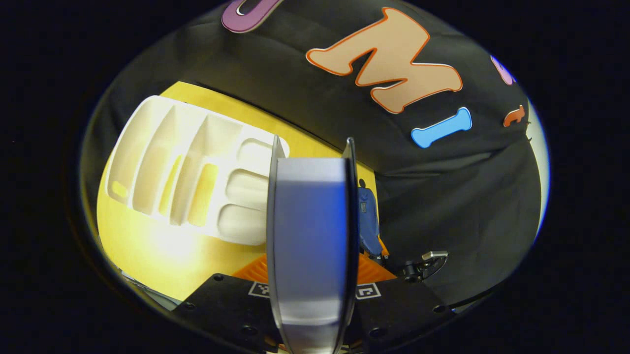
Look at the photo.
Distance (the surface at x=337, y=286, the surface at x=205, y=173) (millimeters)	433
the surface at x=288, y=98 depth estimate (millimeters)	419
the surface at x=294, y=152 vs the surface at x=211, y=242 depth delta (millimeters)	268
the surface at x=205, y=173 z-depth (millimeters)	354
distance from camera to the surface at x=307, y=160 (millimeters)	89
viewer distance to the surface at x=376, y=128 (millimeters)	502
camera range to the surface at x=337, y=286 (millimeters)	70
